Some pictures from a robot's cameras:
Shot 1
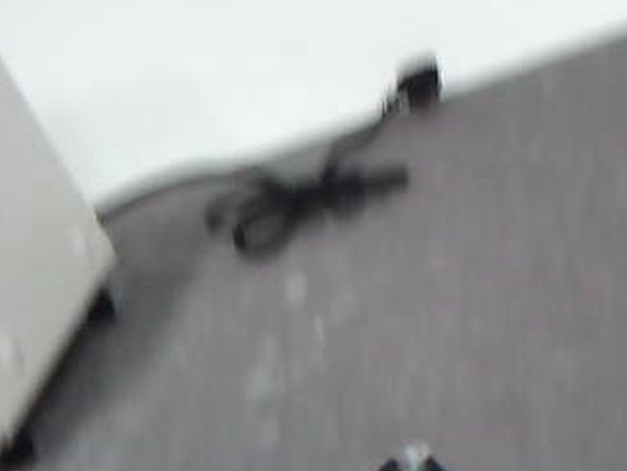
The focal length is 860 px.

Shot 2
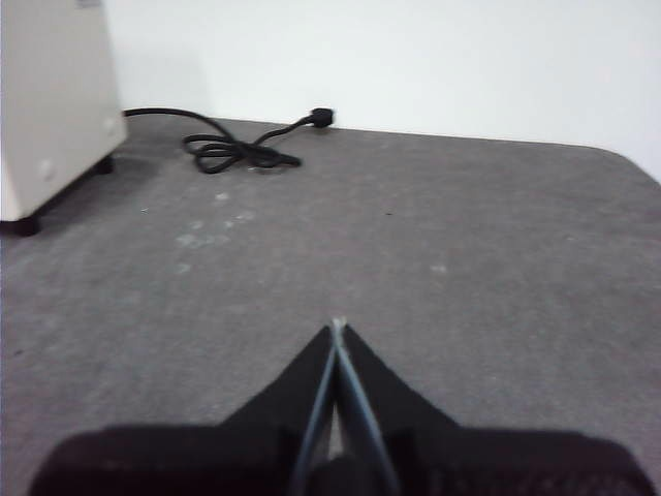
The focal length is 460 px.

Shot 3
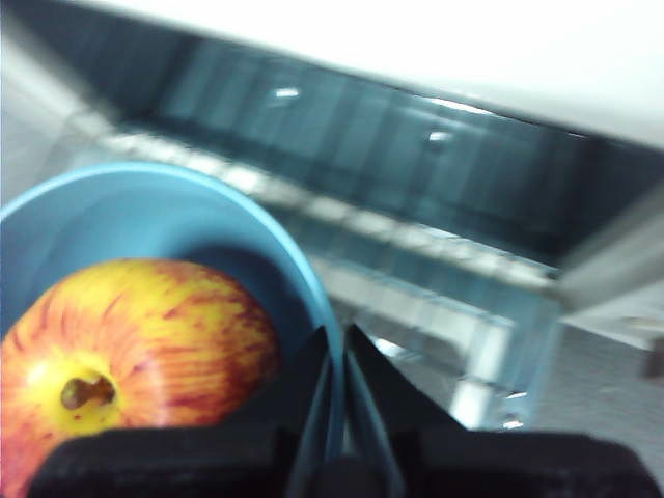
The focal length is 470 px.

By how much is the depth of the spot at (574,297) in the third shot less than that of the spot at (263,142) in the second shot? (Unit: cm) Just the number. 47.6
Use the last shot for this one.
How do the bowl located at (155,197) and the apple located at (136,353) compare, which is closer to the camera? apple
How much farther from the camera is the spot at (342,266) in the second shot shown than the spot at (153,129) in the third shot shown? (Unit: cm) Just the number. 11.9
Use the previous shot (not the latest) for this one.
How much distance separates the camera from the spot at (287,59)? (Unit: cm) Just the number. 69.7
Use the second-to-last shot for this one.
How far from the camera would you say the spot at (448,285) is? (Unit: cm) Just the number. 40.2
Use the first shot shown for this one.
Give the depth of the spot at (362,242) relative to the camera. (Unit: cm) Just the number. 56.6
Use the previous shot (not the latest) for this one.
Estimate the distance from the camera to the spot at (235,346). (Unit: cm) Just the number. 32.2
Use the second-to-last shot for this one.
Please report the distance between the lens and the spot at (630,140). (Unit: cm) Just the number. 73.2
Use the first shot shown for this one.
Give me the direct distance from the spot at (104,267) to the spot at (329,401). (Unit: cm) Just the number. 23.9
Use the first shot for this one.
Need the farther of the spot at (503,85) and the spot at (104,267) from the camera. spot at (503,85)
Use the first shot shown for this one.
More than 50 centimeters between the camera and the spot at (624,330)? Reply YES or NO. NO
